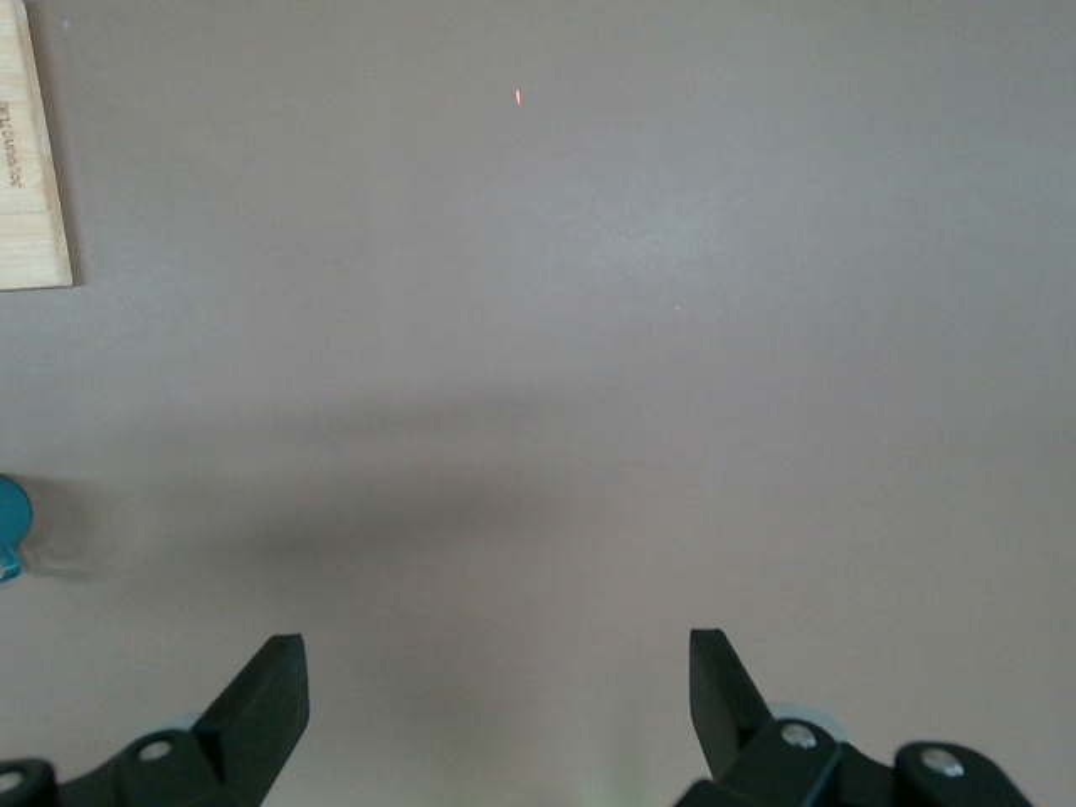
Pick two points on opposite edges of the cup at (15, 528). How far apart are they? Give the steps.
True span ~ 8.8 cm
Endpoints: (15, 483), (15, 577)
Span in the image = 577 - 483 = 94 px
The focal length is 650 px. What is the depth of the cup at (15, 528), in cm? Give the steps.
Depth = focal length * true span / span in the image = 650 * 8.8 / 94 = 60.9 cm
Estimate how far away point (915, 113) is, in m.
0.553
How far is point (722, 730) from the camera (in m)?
0.125
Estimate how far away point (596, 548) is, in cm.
61.5
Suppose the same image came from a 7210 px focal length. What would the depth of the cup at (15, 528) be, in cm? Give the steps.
Depth = focal length * true span / span in the image = 7210 * 8.8 / 94 = 675.0 cm
